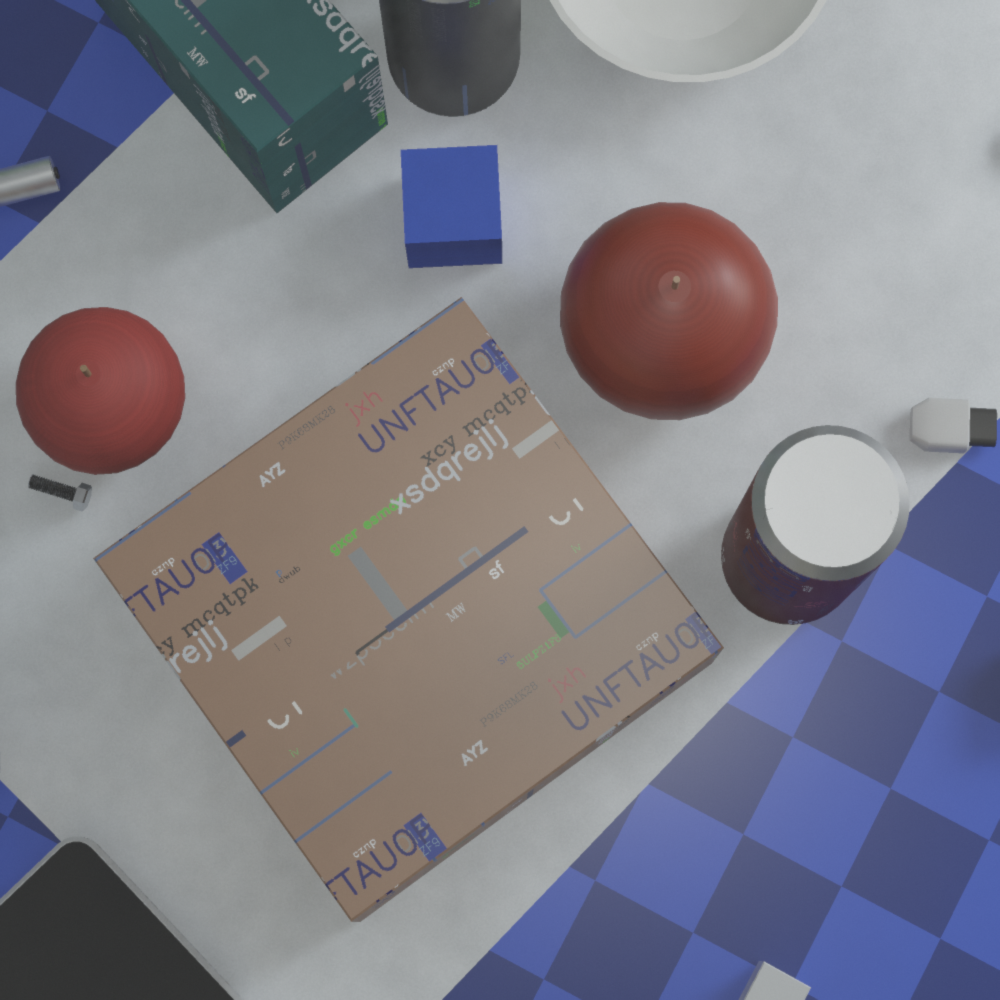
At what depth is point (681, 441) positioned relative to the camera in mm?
989

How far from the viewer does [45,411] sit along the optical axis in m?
0.938

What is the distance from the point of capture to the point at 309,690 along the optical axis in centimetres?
91.5

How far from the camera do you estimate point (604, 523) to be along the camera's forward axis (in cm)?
92.5

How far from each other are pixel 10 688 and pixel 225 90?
243 millimetres

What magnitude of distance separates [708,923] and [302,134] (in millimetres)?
333

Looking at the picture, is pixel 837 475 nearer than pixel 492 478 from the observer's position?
Yes

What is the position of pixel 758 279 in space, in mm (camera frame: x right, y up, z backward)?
(95, 81, -935)

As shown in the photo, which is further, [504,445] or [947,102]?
[947,102]

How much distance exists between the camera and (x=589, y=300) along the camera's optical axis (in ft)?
3.058

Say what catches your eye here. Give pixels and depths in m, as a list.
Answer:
- box (409, 609): 0.920 m
- block (451, 206): 0.966 m

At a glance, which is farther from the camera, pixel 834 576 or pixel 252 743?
pixel 252 743

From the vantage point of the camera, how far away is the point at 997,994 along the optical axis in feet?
3.129

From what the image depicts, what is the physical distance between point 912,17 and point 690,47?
91mm

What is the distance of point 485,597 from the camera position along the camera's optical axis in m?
0.921

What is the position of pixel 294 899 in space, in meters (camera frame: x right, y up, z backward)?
(-0.078, -0.151, -0.960)

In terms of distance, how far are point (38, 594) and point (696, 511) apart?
0.841 ft

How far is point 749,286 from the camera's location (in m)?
0.930
